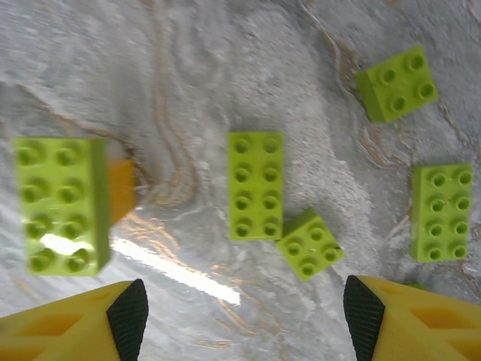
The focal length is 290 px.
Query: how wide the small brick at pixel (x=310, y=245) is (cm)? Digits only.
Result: 3
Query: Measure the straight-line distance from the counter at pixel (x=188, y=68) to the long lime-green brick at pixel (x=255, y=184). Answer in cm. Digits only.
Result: 8
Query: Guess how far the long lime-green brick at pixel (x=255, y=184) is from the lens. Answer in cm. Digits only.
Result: 17
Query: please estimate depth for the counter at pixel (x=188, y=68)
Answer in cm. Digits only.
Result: 17
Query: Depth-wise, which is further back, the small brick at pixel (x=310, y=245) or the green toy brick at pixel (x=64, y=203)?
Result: small brick
